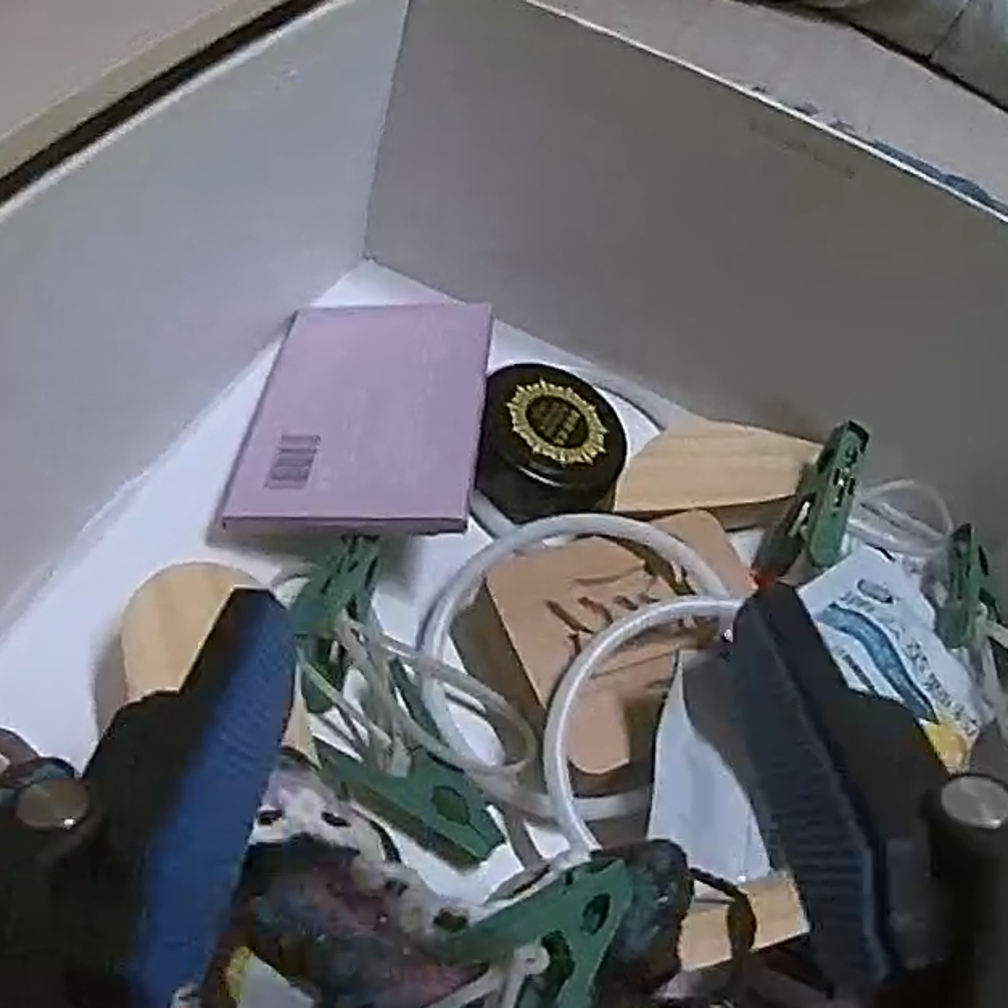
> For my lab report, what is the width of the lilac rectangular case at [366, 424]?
6.3cm, roughly.
